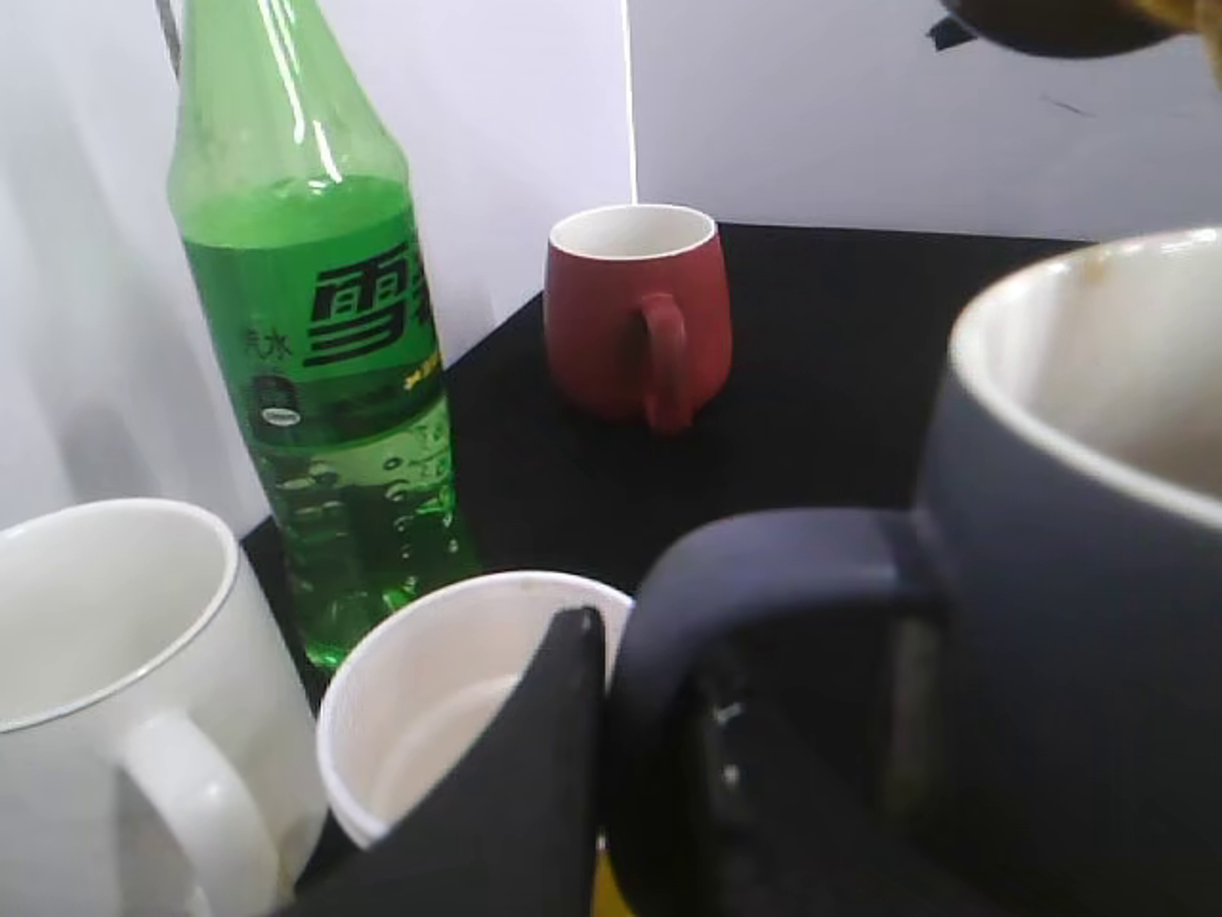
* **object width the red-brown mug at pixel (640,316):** 8.9 centimetres
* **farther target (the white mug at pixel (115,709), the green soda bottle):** the green soda bottle
